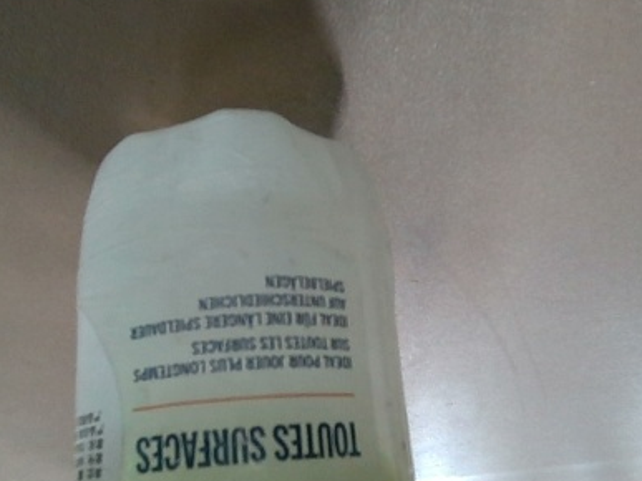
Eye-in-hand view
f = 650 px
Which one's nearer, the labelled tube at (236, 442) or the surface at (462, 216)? The labelled tube at (236, 442).
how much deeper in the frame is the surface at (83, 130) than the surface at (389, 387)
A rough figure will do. Approximately 4 centimetres.
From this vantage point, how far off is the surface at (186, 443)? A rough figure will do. Approximately 11 centimetres.
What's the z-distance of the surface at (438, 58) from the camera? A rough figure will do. Approximately 16 centimetres.
